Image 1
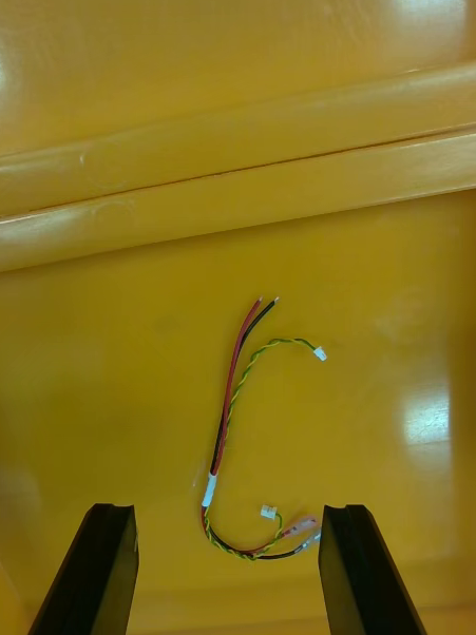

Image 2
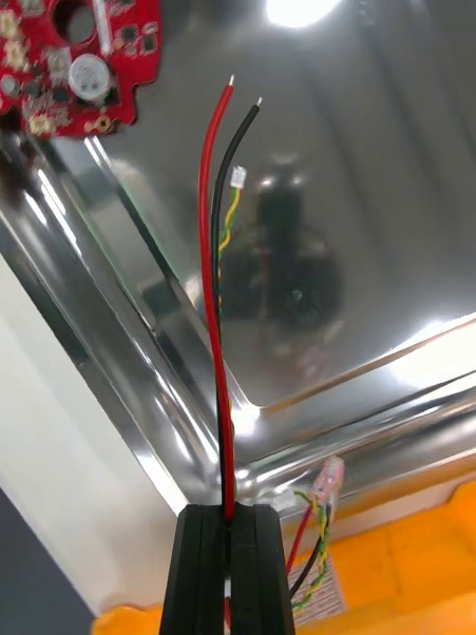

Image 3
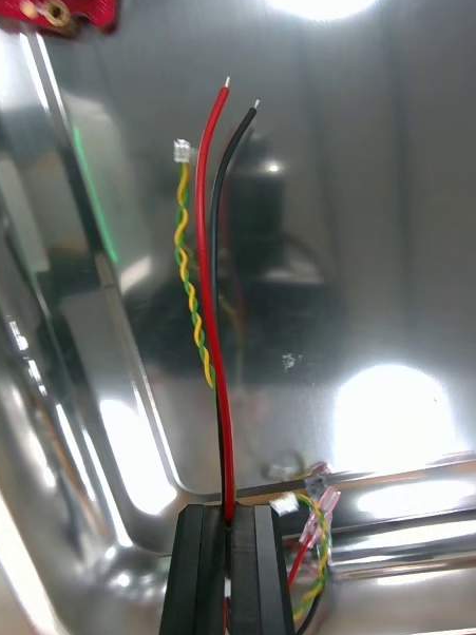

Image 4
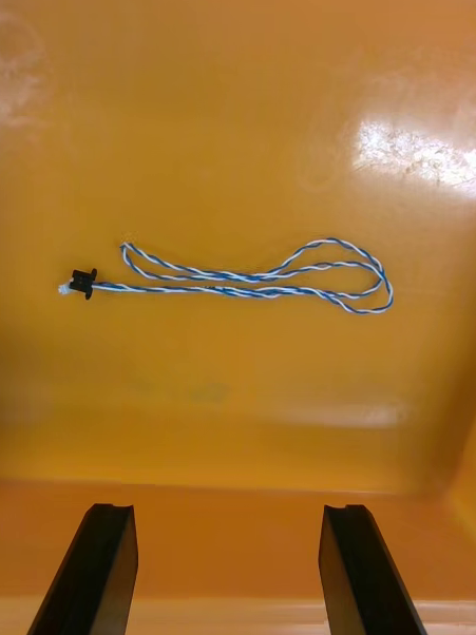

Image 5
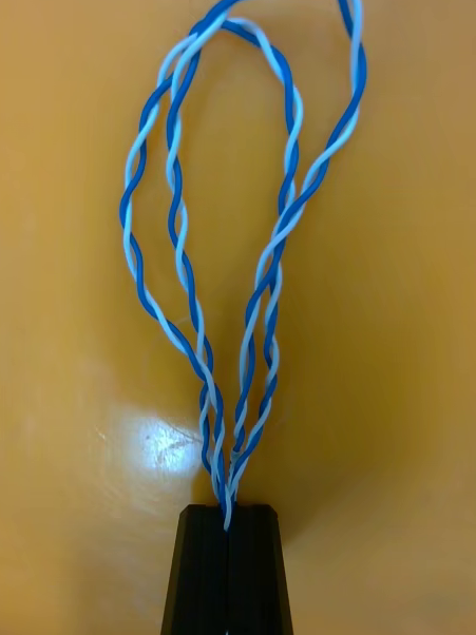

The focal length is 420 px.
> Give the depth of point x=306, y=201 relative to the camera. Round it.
I'd estimate 3 in.
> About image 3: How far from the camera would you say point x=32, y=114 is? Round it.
5 in or so.
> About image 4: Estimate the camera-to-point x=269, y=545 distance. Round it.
9 in from the camera.
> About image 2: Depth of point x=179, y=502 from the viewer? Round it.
That's 8 in.
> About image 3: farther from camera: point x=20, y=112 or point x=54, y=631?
That's point x=54, y=631.
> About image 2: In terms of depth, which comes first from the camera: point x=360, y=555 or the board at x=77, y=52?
The board at x=77, y=52, I think.
